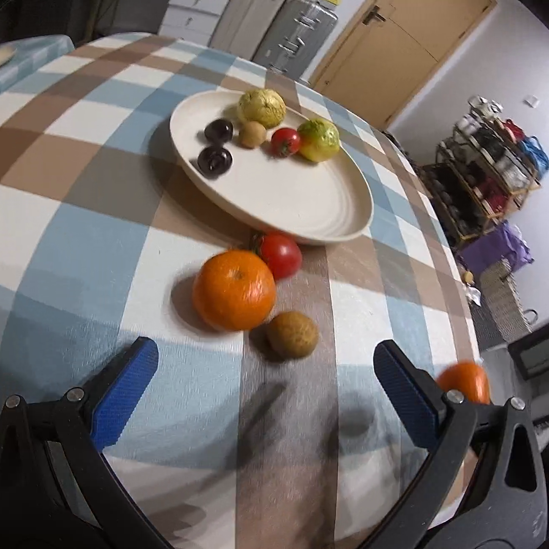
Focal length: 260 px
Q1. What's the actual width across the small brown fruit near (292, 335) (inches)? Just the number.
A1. 1.3

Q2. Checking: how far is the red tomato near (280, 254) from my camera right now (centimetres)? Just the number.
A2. 17.5

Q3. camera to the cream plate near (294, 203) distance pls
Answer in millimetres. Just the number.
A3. 249

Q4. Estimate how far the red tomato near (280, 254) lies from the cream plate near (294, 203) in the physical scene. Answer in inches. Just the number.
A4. 3.7

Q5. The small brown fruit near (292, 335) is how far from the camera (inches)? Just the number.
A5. 6.0

